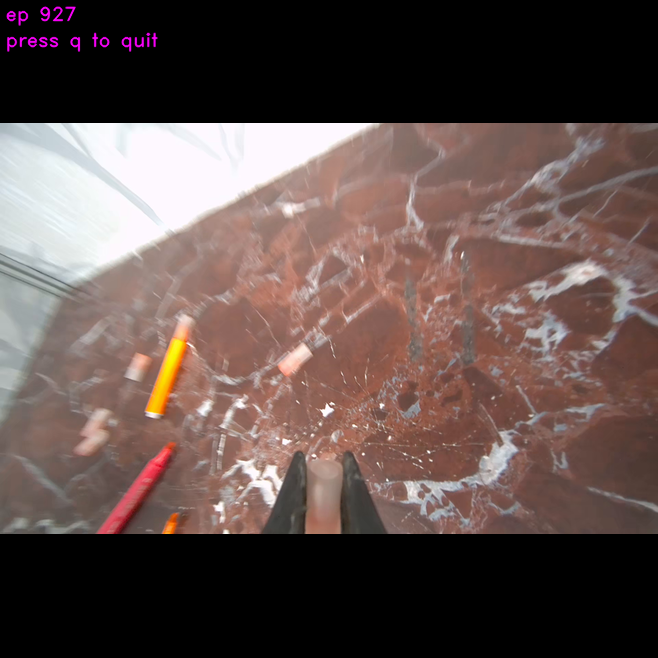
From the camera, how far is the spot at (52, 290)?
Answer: about 61.2 centimeters
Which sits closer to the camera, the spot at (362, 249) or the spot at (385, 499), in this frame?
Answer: the spot at (385, 499)
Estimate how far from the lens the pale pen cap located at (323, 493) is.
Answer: about 7.1 centimeters
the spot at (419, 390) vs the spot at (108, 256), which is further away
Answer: the spot at (108, 256)
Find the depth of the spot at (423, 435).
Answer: about 18.6 centimeters
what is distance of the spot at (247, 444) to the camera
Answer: about 24.0 centimeters
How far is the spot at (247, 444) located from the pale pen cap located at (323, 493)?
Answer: about 19.6 centimeters
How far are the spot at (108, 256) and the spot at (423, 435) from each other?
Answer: about 76.2 centimeters
